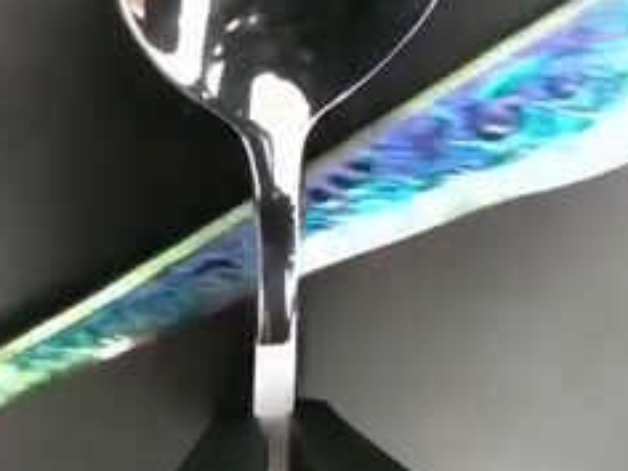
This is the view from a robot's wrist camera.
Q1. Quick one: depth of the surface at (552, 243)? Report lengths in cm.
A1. About 12.8 cm.

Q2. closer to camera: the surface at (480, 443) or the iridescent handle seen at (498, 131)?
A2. The iridescent handle seen at (498, 131) is closer to the camera.

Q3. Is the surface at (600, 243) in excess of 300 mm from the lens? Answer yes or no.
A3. no

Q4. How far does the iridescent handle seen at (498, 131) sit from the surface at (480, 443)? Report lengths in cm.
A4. About 5.2 cm.

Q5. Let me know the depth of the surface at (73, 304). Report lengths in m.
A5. The surface at (73, 304) sits about 0.116 m away.

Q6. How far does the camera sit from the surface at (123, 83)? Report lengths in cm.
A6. 10.6 cm.

